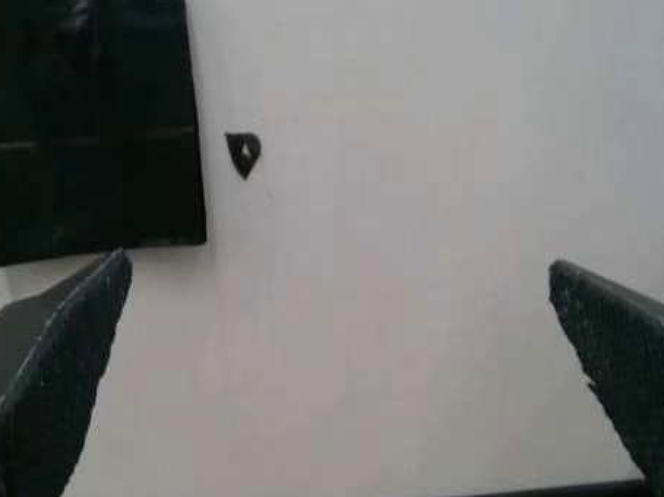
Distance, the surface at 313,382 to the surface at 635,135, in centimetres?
~51.0 cm.
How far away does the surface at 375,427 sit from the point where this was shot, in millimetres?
~741 mm.
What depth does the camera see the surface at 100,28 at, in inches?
~21.7 in.
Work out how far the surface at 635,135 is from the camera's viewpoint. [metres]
~0.680 m.
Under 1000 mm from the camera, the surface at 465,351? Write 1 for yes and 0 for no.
1
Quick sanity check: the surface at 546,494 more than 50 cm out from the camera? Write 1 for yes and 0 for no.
1
